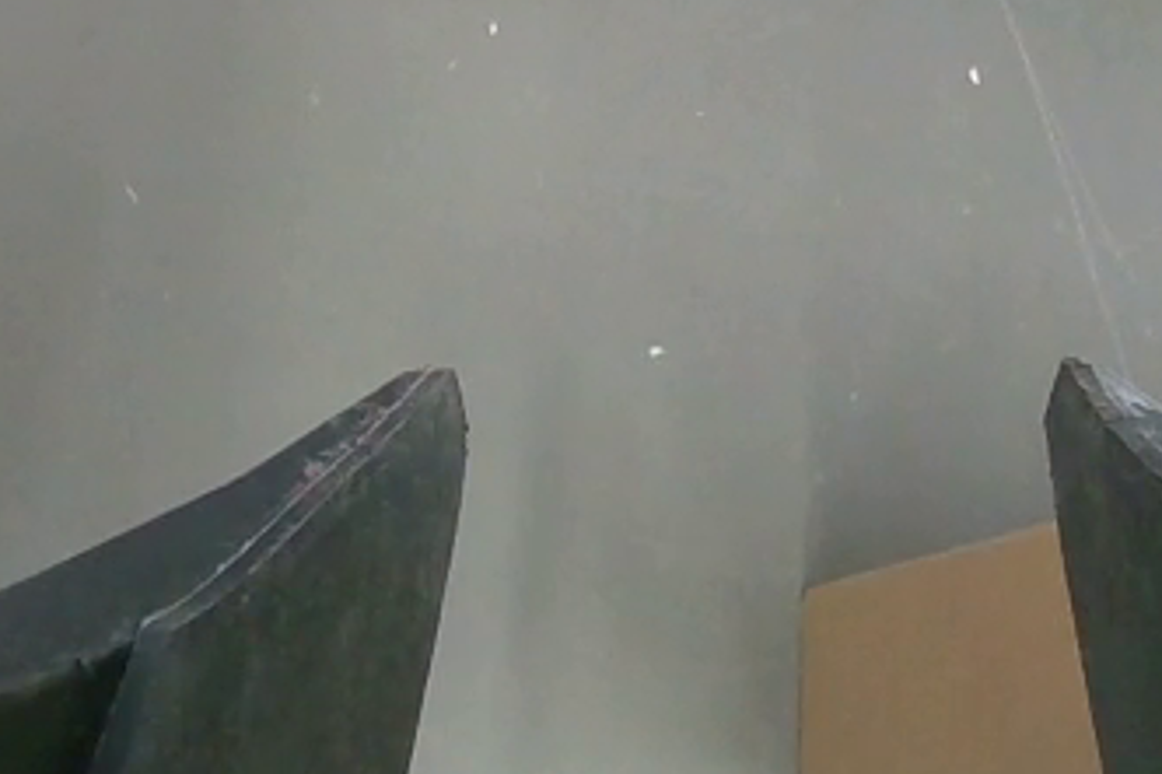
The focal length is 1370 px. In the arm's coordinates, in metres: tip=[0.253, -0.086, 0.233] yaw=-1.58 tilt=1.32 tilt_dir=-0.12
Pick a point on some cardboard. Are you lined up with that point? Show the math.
Cardboard: at (946, 705)
Where the gripper would land, going straight down: (387, 646)
Error right in the image: about 0.112 m
Error up in the image: about -0.015 m
Image right, in the arm's axes = (cos(yaw), sin(yaw)) = (cos(-1.58), sin(-1.58)) = (-0.009, -1.000)
Image up, in the arm's axes = (-sin(yaw), cos(yaw)) = (1.000, -0.009)
Move = error right * image right + error up * image up = 0.112 * (-0.009, -1.000) + (-0.015) * (1.000, -0.009) = (-0.016, -0.112) m
New position = tip + move = (0.253, -0.086) + (-0.016, -0.112) = (0.237, -0.198) m
Length of the move = sqrt((-0.016)^2 + (-0.112)^2) = 0.113 m
Lined up (within 0.02 m)? 0.113 >= 0.02, so no
